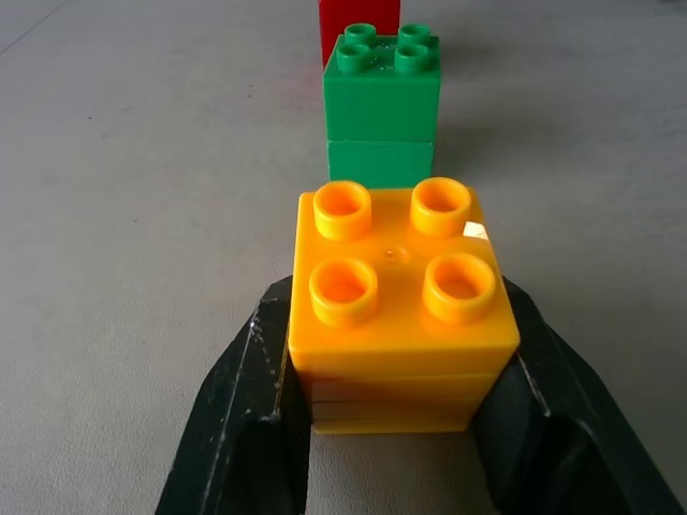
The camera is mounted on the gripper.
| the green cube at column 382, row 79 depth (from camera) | 116 millimeters |
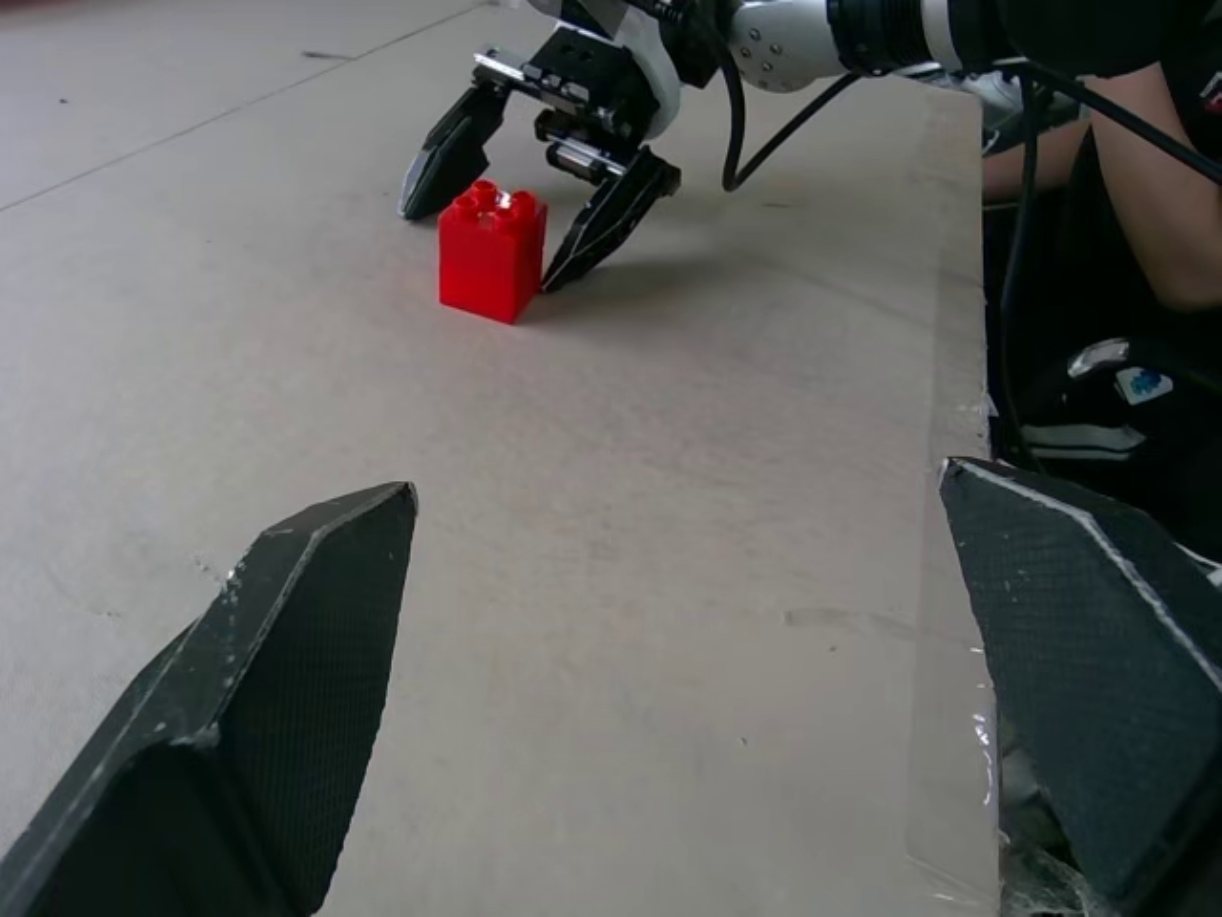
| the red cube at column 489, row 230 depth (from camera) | 271 millimeters |
